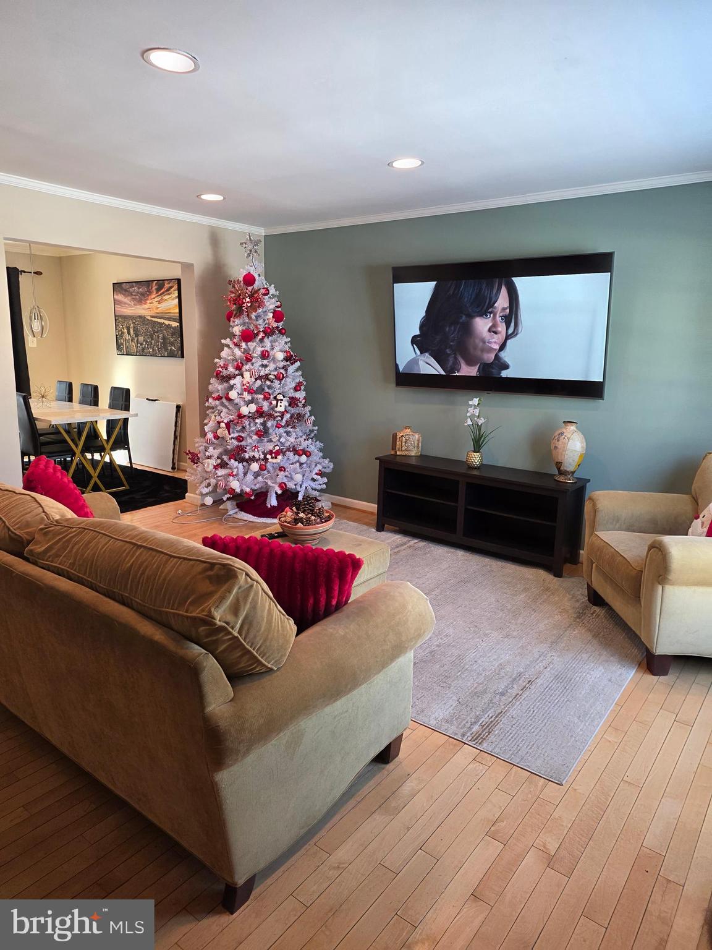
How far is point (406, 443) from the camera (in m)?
4.824
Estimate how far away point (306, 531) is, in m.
3.112
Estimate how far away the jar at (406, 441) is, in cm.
488.4
